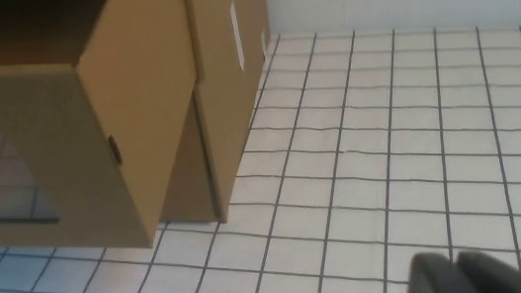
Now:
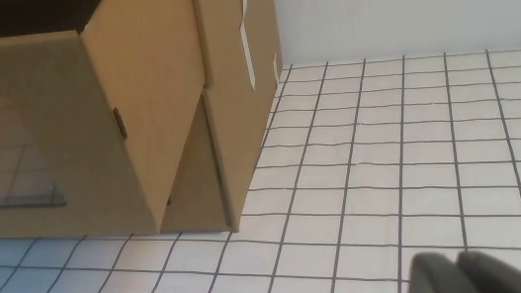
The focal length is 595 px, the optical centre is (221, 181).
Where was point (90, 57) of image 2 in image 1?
[86, 93]
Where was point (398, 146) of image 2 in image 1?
[386, 134]
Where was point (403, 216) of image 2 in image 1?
[390, 211]
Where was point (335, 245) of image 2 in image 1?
[322, 241]
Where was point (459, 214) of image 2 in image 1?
[444, 210]
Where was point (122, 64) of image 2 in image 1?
[116, 90]
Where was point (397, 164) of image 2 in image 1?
[385, 154]
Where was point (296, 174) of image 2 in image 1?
[284, 161]
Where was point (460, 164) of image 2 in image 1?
[447, 156]
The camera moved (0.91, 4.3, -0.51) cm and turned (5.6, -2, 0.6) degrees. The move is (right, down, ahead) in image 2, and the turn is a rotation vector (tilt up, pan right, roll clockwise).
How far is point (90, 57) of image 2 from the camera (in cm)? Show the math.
Match in image 1: (86, 93)
Lens distortion: small
With the camera's turn undone = (86, 93) rotated by (-5.6, 2, -0.6) degrees = (108, 153)
Disparity in y = 153 - 57 = 96 px
Pixels from centre = 153 - 181 = -28 px
Depth = (focal length · move down - pixels from centre · move ahead) / disparity = (595 · 4.3 - (-28) · (-0.51)) / 96 = (2558.5 - 14.28) / 96 = 2544.22 / 96 = 26.5 cm
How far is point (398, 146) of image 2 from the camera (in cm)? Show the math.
Match in image 1: (386, 134)
Lens distortion: small
With the camera's turn undone = (386, 134) rotated by (-5.6, 2, -0.6) degrees = (408, 190)
Disparity in y = 190 - 146 = 44 px
Pixels from centre = 190 - 181 = 9 px
Depth = (focal length · move down - pixels from centre · move ahead) / disparity = (595 · 4.3 - 9 · (-0.51)) / 44 = (2558.5 - (-4.59)) / 44 = 2563.09 / 44 = 58.3 cm
